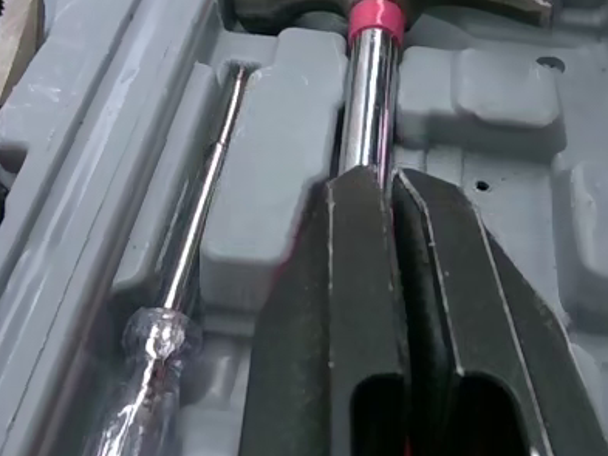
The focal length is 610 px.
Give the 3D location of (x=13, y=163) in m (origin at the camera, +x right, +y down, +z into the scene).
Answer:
(-0.057, -0.013, 0.125)

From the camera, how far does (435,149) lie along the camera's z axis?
12.9 centimetres

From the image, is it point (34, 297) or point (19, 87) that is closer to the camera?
point (34, 297)

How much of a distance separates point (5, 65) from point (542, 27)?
0.129m

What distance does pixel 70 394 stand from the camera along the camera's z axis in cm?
9.6

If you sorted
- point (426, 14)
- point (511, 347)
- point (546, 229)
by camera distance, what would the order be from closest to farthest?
point (511, 347)
point (546, 229)
point (426, 14)

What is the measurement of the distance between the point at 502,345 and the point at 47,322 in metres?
0.072

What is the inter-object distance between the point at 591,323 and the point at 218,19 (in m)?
0.107

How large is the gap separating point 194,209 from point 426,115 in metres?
0.052

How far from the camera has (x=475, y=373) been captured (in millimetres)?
57

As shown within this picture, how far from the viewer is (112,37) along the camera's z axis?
13.8 centimetres

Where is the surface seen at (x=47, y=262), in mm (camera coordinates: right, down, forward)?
(-43, 6, 106)

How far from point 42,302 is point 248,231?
35 millimetres

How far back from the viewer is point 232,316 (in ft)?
0.356

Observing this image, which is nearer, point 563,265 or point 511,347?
point 511,347

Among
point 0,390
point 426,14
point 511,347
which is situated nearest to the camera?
point 511,347

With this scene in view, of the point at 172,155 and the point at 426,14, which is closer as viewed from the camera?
the point at 172,155

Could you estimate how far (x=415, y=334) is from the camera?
0.066m

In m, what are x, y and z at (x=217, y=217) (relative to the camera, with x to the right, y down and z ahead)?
(-0.016, -0.002, 0.114)

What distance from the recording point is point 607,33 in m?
0.148

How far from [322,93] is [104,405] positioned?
0.245ft

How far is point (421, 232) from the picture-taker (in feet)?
0.258

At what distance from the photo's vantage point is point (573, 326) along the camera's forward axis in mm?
109
